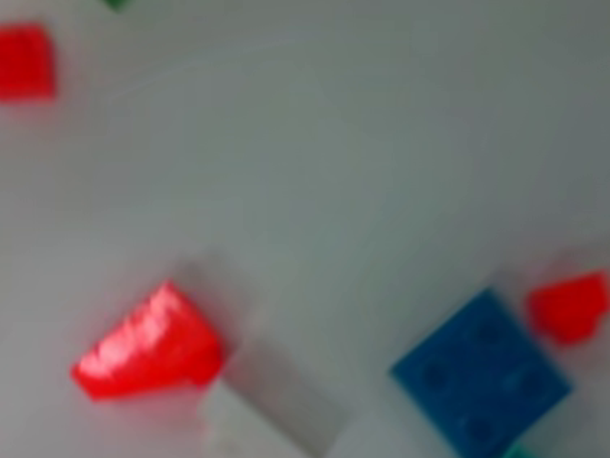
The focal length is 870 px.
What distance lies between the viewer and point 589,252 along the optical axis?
22.1 centimetres

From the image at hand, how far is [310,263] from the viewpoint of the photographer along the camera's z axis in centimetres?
22.3

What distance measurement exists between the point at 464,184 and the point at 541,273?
3.0 cm

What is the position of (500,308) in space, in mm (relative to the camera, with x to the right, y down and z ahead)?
(47, 19, 211)

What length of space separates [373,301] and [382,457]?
0.039 m

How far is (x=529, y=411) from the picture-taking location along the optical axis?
0.681ft

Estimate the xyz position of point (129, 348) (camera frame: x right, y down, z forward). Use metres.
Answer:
(-0.042, 0.029, 0.208)

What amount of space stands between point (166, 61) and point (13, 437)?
104 mm

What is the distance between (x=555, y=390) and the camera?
209 mm

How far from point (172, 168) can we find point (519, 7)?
0.098m

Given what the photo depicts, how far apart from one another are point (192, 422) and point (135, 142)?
0.074 m

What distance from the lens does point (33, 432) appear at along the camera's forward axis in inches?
8.67

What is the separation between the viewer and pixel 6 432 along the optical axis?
220 mm

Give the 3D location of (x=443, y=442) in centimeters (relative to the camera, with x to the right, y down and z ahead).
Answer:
(3.4, 5.3, 21.7)

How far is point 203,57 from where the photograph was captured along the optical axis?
23.1cm

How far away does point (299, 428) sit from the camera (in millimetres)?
218

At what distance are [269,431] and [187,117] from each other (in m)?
0.084

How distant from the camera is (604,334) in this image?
8.61 inches
